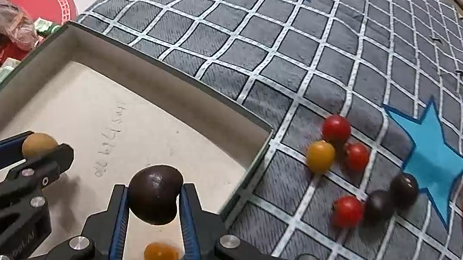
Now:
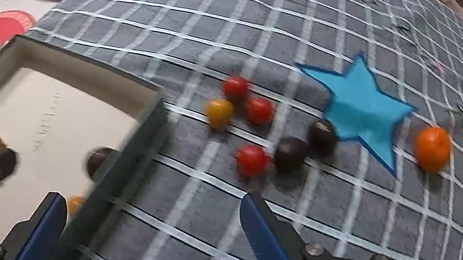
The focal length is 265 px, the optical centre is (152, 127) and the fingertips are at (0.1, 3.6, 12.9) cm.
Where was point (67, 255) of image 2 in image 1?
out of view
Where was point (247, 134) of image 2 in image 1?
[342, 180]
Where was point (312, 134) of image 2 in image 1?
[395, 186]
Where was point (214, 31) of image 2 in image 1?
[307, 53]
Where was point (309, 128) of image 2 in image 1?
[392, 179]
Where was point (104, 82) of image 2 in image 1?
[181, 94]
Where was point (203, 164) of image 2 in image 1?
[300, 211]
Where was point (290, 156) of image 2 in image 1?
[380, 211]
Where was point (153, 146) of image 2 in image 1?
[250, 186]
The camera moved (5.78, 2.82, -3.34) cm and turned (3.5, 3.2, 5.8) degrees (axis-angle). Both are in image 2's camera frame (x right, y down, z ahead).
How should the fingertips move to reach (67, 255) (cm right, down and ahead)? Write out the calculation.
Match in image 1: out of view, so can't triangulate
Depth by eye ≈ 15.9 cm
Right of the camera ≈ -5.8 cm
Down from the camera ≈ 8.8 cm
From the fingertips = (right, down, depth) - fingertips = (-5.8, 8.8, 15.9) - (0.1, 3.6, 12.9) = (-5.9, 5.2, 3.0) cm
Between the fingers? no
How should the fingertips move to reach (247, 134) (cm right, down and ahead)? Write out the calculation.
Match in image 1: (342, 180)
Lens distortion: too large to triangulate
Depth by eye ≈ 18.8 cm
Right of the camera ≈ 7.1 cm
Down from the camera ≈ 0.5 cm
From the fingertips = (right, down, depth) - fingertips = (7.1, 0.5, 18.8) - (0.1, 3.6, 12.9) = (7.0, -3.1, 5.9) cm
Between the fingers? no
